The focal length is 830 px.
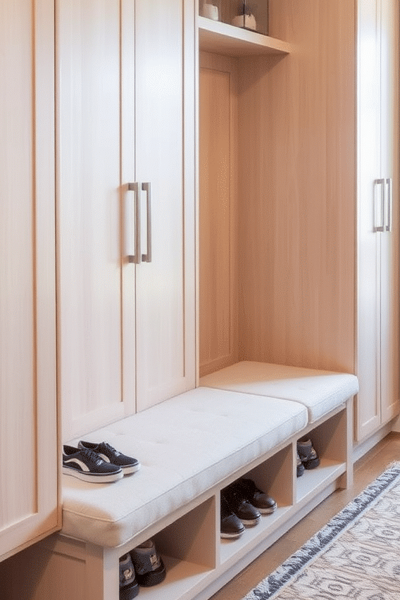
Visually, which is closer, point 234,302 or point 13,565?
point 13,565

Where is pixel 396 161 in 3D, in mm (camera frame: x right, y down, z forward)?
(996, -700, 4123)

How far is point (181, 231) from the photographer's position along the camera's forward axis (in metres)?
3.01

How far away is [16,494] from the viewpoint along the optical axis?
2010 millimetres

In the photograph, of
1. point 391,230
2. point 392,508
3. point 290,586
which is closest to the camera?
point 290,586

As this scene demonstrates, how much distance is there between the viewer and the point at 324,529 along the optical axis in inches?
123

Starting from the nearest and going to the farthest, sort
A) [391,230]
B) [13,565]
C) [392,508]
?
1. [13,565]
2. [392,508]
3. [391,230]

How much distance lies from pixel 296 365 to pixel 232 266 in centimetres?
54

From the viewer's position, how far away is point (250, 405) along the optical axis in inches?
118

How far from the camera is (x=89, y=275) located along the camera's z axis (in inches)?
102

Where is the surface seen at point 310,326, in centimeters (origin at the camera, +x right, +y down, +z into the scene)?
(50, 12, 372)

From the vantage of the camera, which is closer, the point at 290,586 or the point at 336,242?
the point at 290,586

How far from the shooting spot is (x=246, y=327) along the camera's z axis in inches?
154

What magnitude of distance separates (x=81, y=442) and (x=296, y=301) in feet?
5.21

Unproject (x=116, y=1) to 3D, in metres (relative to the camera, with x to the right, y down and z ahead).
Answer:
(-0.26, -0.94, 2.57)

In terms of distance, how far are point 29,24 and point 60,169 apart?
0.49 metres

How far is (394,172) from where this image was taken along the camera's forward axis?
4.09 m

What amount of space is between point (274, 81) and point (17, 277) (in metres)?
2.13

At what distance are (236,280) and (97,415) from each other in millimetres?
1377

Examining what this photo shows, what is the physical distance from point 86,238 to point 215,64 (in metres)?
1.42

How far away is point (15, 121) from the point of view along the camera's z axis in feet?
6.32

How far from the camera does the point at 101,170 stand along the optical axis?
102 inches

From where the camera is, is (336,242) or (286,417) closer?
(286,417)
